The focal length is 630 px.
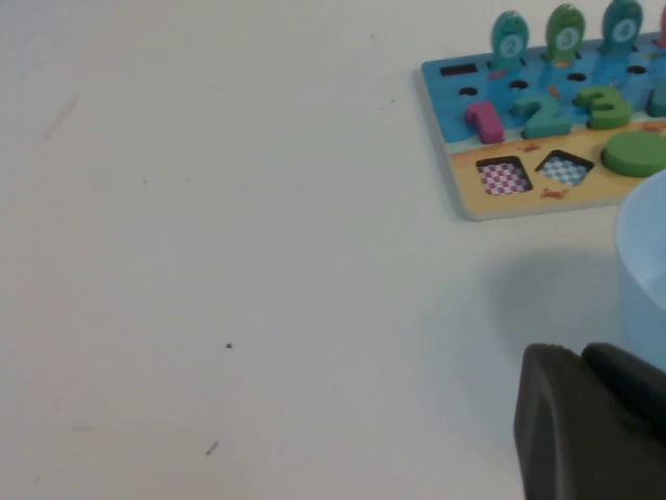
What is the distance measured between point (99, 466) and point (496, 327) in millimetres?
174

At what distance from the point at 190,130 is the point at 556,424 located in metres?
0.40

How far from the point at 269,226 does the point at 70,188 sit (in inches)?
5.70

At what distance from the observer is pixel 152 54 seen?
0.56 metres

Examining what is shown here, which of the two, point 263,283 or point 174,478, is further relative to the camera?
point 263,283

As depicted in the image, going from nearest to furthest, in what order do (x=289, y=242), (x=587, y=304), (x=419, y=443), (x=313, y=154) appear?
(x=419, y=443) < (x=587, y=304) < (x=289, y=242) < (x=313, y=154)

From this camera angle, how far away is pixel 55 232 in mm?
370

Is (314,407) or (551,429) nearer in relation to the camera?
(551,429)

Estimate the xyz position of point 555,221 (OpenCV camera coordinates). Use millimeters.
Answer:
(114, -18, 328)

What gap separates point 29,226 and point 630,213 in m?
0.32

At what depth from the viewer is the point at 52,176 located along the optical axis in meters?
0.42

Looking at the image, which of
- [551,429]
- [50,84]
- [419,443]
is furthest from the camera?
[50,84]

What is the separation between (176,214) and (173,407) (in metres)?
0.14

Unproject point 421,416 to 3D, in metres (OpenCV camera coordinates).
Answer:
(0.034, 0.063, 0.250)

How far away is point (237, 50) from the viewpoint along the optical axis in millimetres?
541

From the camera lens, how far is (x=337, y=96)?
458mm

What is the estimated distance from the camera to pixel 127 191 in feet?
1.29

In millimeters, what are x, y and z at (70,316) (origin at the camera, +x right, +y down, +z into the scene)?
(-131, 30, 316)

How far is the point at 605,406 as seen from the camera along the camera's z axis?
0.09 meters

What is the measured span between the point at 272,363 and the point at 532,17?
1.296 feet

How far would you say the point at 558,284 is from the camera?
0.966 ft

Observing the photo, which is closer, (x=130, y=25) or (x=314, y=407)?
(x=314, y=407)

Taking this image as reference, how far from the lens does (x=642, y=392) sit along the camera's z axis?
0.09 meters
